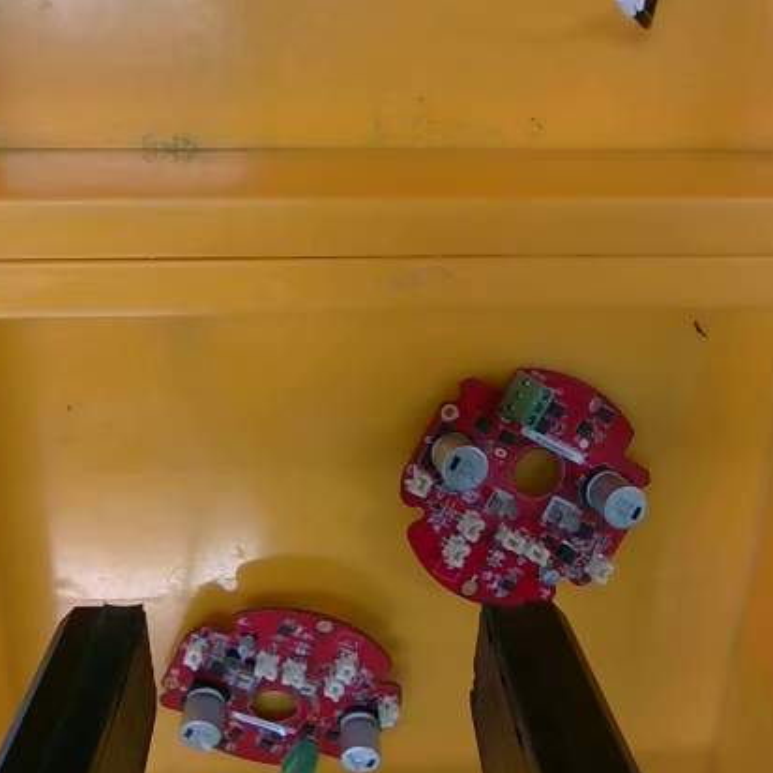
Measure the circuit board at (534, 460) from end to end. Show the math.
Actual size ≈ 9.2 cm
Edge pixels: (472, 600), (572, 378)
Size in the image = √((572 - 472)² + (600 - 378)²) = 243 px
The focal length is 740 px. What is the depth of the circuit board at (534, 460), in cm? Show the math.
Depth = focal length × actual size / size in the image = 740 × 9.2 / 243 = 28.0 cm
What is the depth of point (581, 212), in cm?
18.4
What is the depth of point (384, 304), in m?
0.188
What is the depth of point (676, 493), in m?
0.285
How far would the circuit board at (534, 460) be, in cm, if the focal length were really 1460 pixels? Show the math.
Depth = focal length × actual size / size in the image = 1460 × 9.2 / 243 = 55.3 cm
